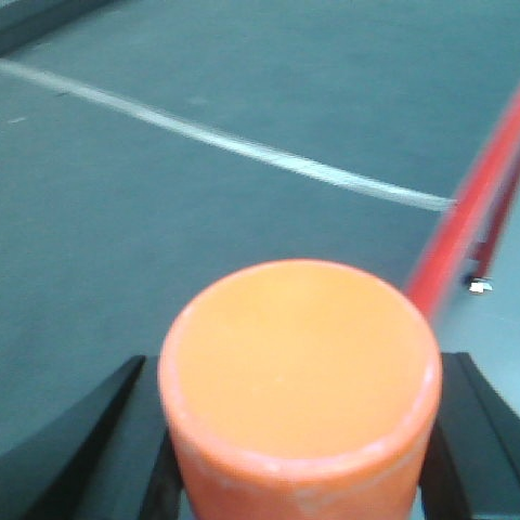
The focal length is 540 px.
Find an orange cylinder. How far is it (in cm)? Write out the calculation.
Location: (300, 368)
Edge pixels: (160, 390), (439, 390)
Apparent size = 439 - 160 = 279 px
Real size ≈ 4.5 cm
Distance from the camera = focal length * real size / apparent size = 540 * 4.5 / 279 = 8.7 cm
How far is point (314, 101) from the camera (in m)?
0.832
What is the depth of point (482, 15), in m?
1.041
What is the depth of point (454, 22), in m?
1.027
